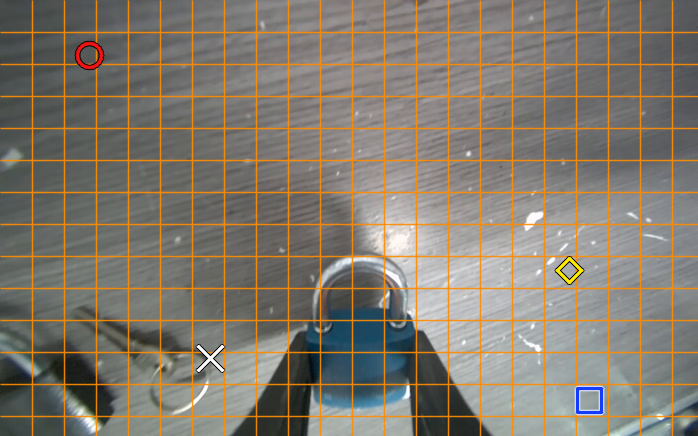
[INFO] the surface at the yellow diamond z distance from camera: 133 mm.
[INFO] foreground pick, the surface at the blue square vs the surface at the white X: The surface at the white X.
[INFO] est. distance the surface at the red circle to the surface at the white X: 106 mm.
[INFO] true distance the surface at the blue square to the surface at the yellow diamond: 116 mm.
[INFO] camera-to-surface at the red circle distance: 69 mm.
